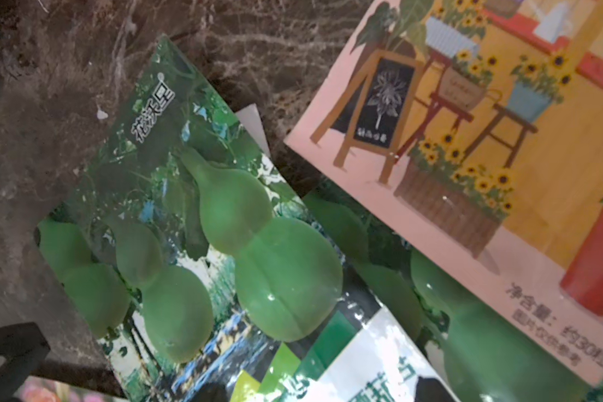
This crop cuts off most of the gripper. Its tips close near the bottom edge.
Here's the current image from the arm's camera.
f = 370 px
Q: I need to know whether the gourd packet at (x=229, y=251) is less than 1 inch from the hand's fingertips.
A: No.
